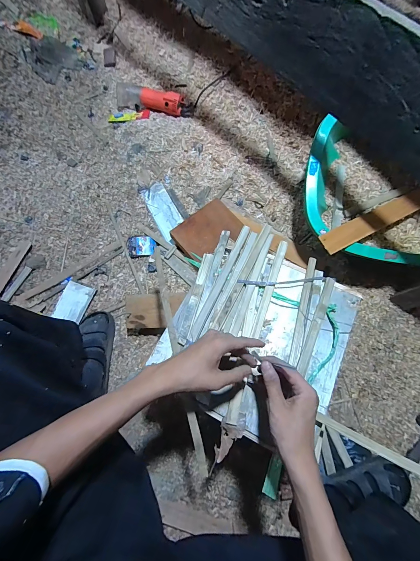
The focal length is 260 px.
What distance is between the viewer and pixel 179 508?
64.7 cm

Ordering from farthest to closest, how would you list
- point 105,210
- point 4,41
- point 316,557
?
point 4,41 > point 105,210 > point 316,557

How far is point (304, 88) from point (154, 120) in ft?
2.193

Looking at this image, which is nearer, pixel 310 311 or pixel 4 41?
pixel 310 311

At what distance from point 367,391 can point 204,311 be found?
1.954ft

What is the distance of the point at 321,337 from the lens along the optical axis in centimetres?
49.2

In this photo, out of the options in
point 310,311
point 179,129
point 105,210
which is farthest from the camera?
point 179,129

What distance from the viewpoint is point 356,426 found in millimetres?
738

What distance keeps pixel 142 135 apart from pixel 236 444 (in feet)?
3.615

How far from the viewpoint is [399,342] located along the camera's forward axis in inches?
31.67

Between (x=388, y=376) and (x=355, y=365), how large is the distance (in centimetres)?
9.9

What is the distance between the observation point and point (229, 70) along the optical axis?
100.2cm

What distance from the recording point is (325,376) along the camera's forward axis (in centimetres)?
46.4

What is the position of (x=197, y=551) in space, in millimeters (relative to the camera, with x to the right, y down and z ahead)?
(-18, 393, 382)

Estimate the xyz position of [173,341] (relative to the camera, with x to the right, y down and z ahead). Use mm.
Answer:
(-68, 113, 488)

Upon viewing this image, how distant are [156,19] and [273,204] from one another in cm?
102.5

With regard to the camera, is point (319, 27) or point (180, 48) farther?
point (180, 48)

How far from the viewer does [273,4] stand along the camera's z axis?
53.8 centimetres

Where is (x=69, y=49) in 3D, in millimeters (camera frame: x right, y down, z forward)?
(-651, -1067, 1219)

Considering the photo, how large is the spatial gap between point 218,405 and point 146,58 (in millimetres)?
1416

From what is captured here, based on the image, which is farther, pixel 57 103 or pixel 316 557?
pixel 57 103

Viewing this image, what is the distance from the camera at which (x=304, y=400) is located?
347mm

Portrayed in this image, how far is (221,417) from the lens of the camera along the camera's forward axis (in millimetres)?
437
